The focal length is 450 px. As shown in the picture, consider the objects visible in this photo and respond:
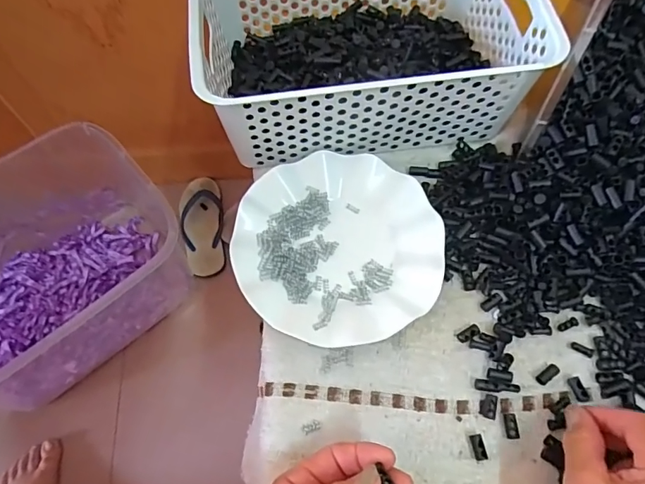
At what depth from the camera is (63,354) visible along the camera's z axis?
2.580ft

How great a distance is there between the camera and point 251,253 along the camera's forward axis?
0.395 metres

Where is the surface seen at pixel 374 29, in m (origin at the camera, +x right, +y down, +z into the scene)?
(0.055, -0.227, 0.481)

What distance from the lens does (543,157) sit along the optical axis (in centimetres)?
39.2

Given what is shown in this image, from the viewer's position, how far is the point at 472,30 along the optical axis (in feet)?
1.642

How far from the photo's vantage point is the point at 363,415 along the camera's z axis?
1.169 ft

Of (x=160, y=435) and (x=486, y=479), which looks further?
(x=160, y=435)

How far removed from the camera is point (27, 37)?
0.643 metres

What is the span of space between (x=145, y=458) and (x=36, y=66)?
2.286 feet

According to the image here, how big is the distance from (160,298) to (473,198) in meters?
0.669

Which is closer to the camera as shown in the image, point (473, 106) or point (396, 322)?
point (396, 322)

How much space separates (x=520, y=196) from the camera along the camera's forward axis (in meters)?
0.398

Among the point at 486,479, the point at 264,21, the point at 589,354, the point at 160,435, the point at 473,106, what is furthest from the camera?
the point at 160,435

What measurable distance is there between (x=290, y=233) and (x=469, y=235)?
16.5 cm

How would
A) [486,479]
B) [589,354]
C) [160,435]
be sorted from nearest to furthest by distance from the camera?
[486,479] < [589,354] < [160,435]

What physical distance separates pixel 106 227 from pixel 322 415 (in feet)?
2.445

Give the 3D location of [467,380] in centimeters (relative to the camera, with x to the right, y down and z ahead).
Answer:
(11.7, 11.3, 36.9)

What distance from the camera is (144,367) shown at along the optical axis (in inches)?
32.97

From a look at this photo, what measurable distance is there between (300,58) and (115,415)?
28.06 inches

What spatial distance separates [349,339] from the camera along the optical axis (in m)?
0.361

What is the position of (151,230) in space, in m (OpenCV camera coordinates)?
(-0.368, -0.025, 0.942)

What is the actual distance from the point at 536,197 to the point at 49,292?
83.6cm

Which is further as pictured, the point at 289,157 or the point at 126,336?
the point at 126,336
